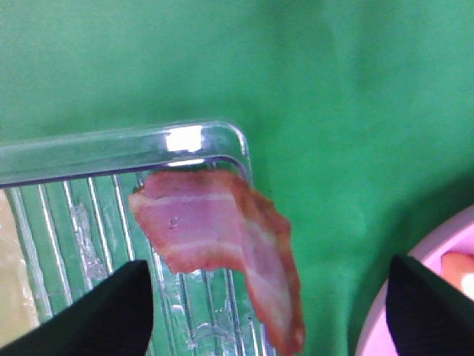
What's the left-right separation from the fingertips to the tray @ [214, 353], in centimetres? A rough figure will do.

3 cm left, more or less.

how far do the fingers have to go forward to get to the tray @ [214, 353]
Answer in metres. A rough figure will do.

0.07 m in the pointing direction.

